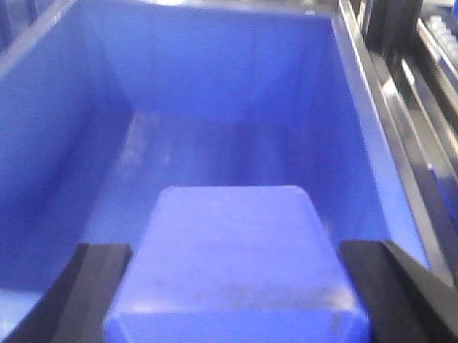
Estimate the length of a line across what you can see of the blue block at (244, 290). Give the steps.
True size ≈ 3.8 cm
Edges: (119, 290), (353, 290)
Apparent size = 353 - 119 = 234 px
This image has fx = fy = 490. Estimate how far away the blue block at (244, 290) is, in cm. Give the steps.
Distance = focal length * true size / apparent size = 490 * 3.8 / 234 = 8.0 cm
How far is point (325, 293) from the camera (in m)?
0.078
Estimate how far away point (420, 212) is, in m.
0.528
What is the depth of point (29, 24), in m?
0.768
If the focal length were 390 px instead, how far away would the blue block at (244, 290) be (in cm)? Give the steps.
Distance = focal length * true size / apparent size = 390 * 3.8 / 234 = 6.3 cm
